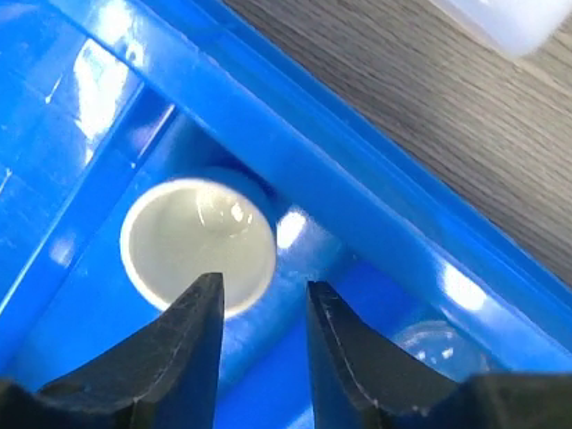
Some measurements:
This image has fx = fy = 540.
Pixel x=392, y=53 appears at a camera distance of 0.17 m.
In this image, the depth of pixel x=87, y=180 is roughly 0.19 m.
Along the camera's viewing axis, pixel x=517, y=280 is 0.17 m out.
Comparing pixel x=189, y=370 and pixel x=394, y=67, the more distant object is pixel x=394, y=67.
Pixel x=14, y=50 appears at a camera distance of 0.18 m.
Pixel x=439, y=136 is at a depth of 0.18 m.
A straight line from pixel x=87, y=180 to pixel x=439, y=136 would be 0.12 m long.
